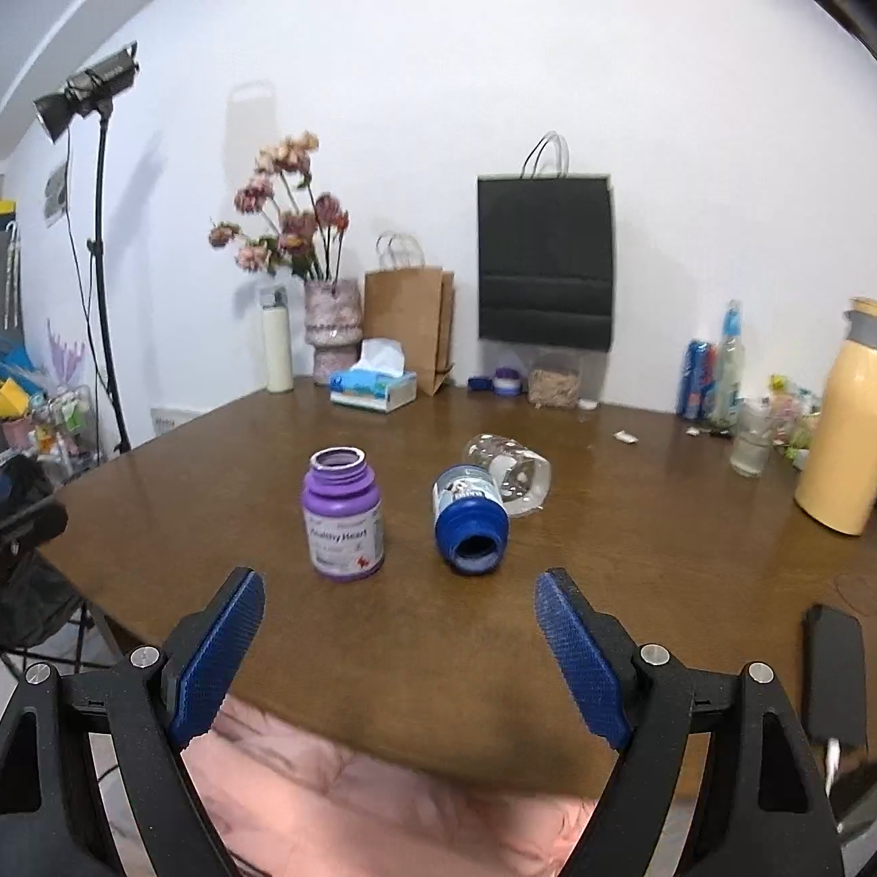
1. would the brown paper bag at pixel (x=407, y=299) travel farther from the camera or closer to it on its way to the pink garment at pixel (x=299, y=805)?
closer
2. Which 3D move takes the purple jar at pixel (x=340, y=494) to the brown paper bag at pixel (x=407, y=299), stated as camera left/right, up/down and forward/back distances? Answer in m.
0.059 metres right, then 0.352 metres up, then 0.514 metres forward
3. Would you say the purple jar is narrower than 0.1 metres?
yes
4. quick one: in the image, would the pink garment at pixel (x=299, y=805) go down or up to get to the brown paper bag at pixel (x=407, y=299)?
up
